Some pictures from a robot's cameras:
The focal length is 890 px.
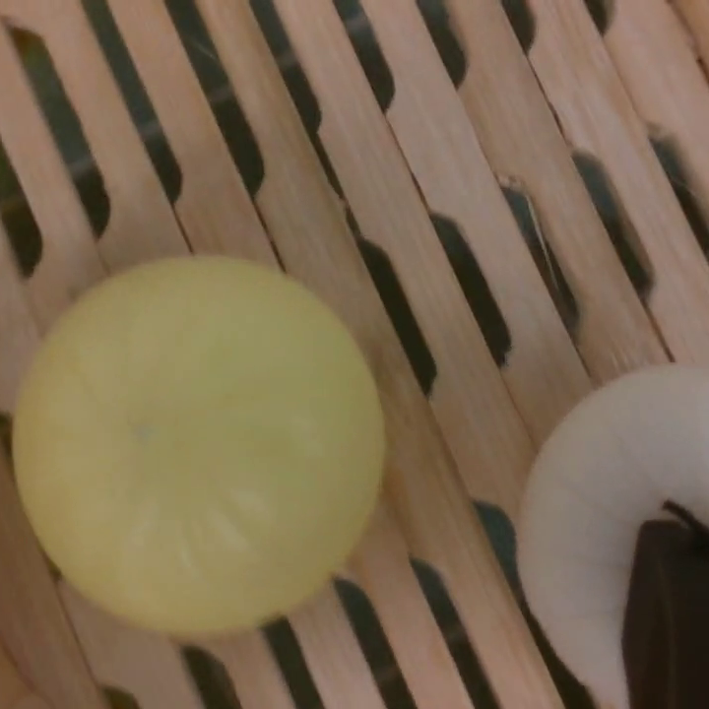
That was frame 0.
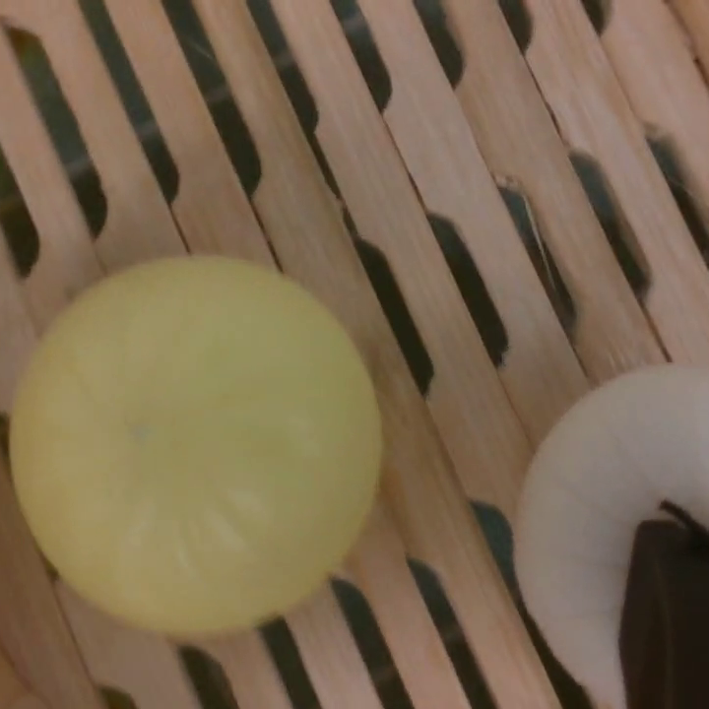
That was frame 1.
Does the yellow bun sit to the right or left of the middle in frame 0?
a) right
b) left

b

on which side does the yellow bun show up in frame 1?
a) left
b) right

a

